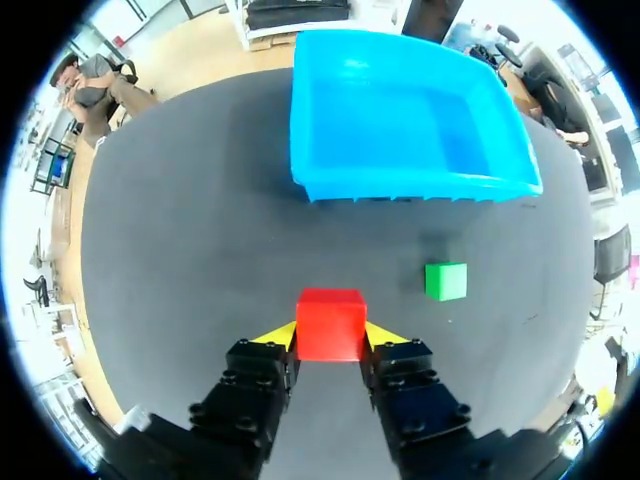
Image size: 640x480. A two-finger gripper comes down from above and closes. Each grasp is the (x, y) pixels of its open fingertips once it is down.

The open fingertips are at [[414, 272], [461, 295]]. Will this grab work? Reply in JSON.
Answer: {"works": true}

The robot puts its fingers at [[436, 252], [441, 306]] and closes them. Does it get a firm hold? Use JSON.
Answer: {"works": true}

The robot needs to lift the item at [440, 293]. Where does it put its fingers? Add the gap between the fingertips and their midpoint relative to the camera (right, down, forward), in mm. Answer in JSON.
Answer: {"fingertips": [[408, 255], [467, 299]], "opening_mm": 84, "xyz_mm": [104, 33, 175]}

